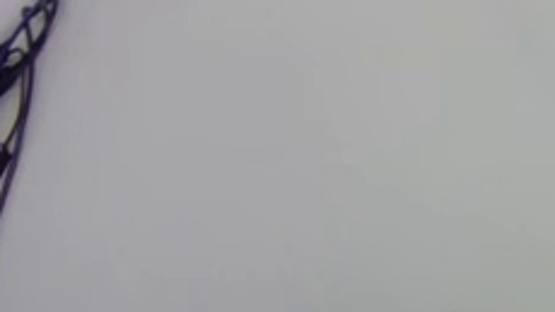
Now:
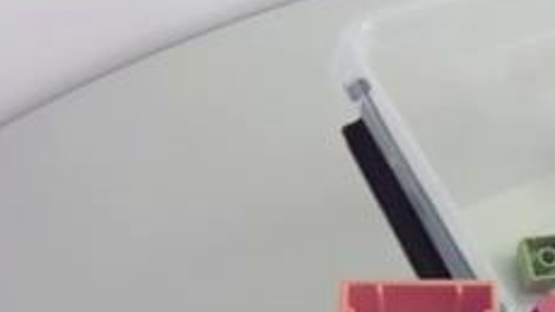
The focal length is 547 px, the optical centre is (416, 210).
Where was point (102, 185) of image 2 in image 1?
out of view
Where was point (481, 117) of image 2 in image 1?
out of view
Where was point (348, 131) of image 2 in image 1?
out of view
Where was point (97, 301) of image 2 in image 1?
out of view
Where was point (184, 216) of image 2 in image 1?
out of view
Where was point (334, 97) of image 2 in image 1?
out of view
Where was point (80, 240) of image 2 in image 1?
out of view
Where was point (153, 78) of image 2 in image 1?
out of view
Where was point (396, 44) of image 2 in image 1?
out of view
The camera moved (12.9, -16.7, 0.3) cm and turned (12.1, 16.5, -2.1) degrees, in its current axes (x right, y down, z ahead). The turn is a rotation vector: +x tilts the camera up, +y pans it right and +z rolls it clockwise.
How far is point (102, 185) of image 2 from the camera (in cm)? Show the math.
Same point in image 1: out of view, so can't triangulate
Depth ≈ 40.8 cm
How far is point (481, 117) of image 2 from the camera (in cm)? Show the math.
Same point in image 1: out of view, so can't triangulate
Depth ≈ 32.9 cm
